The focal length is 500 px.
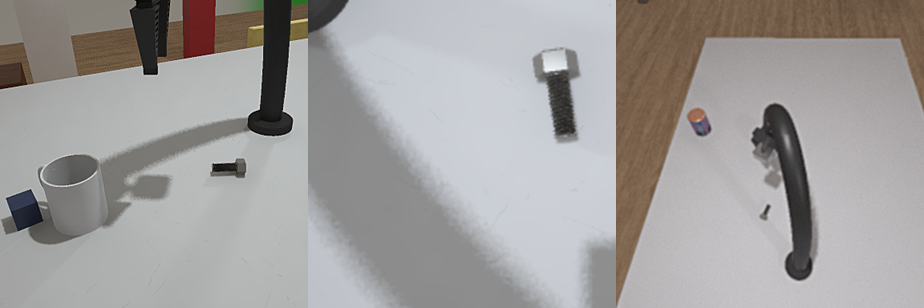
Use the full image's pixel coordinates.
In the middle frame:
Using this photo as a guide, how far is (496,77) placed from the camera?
0.340 meters

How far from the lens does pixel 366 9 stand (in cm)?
36.1

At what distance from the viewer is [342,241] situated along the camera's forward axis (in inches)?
14.23

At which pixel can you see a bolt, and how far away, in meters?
(557, 87), 0.312 meters

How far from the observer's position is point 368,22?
0.361m

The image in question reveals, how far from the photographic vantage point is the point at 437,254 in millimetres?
346

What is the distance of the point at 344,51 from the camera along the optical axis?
0.364 metres
